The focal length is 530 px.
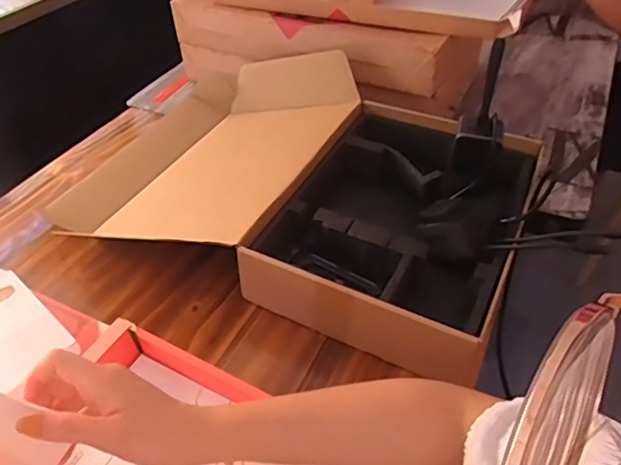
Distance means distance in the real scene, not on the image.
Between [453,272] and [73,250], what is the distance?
1.593 feet

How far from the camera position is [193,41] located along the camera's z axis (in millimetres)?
1006

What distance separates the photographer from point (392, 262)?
59.8 centimetres

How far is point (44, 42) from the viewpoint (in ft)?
5.63

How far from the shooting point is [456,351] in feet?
1.64

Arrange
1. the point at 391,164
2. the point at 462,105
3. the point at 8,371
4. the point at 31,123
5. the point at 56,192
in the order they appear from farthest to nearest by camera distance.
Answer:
the point at 31,123 > the point at 462,105 > the point at 56,192 > the point at 391,164 > the point at 8,371

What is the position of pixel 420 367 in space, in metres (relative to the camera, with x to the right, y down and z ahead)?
(0.111, 0.136, 0.540)

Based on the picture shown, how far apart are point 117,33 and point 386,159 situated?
1.47 meters

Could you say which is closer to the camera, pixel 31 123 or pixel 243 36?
pixel 243 36

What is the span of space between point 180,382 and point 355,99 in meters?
0.51

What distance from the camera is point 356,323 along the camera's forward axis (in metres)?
0.54

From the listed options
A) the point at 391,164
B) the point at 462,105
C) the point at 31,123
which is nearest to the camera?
the point at 391,164

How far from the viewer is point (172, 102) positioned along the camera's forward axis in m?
0.98

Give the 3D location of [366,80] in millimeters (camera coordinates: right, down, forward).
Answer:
(89, -241, 847)

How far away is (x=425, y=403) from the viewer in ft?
1.35

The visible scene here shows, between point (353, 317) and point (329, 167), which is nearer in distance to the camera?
point (353, 317)

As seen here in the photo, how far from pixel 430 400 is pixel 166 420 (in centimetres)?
19.7

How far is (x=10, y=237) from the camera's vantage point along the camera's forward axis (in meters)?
0.72

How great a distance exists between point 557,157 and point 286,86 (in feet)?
1.44

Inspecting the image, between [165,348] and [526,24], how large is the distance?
1.11 m

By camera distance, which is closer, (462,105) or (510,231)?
(510,231)

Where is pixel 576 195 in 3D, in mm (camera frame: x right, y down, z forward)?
(373, -51, 764)

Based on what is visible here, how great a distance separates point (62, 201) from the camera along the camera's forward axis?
2.509 ft
